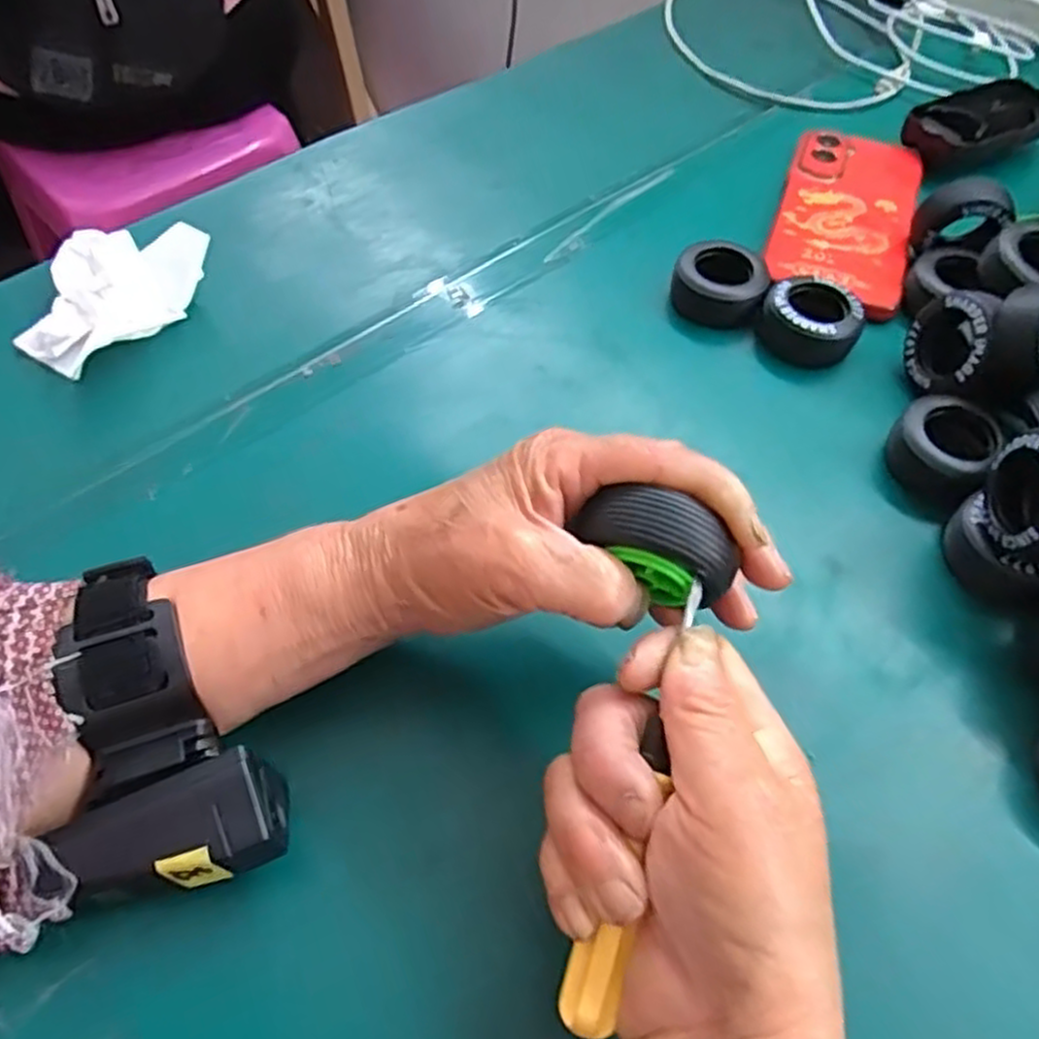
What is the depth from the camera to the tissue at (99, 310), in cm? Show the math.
Opposite edges: (14, 345), (209, 236)
Physical span across the line of sight: about 11.3 cm
Apparent span = sqrt((209 - 14)^2 + (345 - 236)^2) = 223 px
Focal length: about 770 px
Depth = focal length * physical span / apparent span = 770 * 11.3 / 223 = 39.0 cm
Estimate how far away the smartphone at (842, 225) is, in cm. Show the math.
Opposite edges: (905, 148), (868, 318)
Physical span across the line of sight: about 10.3 cm
Apparent span = sqrt((905 - 868)^2 + (318 - 148)^2) = 174 px
Depth = focal length * physical span / apparent span = 770 * 10.3 / 174 = 45.6 cm
